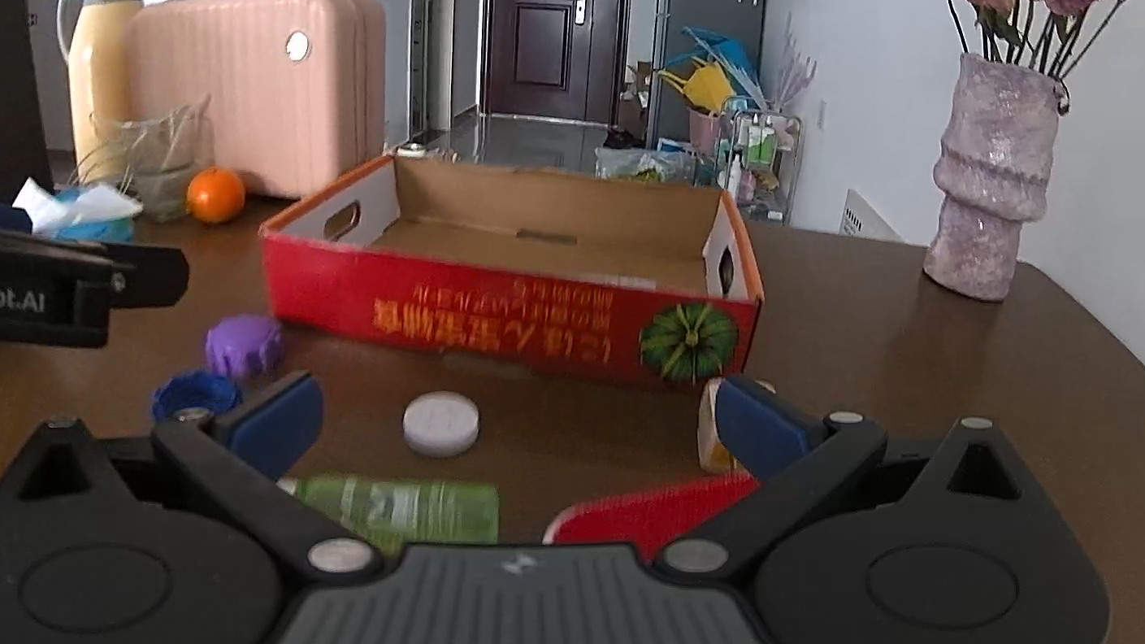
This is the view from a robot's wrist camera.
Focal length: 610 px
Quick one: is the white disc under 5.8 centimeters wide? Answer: Yes
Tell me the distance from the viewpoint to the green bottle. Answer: Roughly 22.7 centimeters
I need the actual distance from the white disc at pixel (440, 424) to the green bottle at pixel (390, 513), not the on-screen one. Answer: Roughly 8.8 centimeters
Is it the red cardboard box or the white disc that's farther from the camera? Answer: The red cardboard box
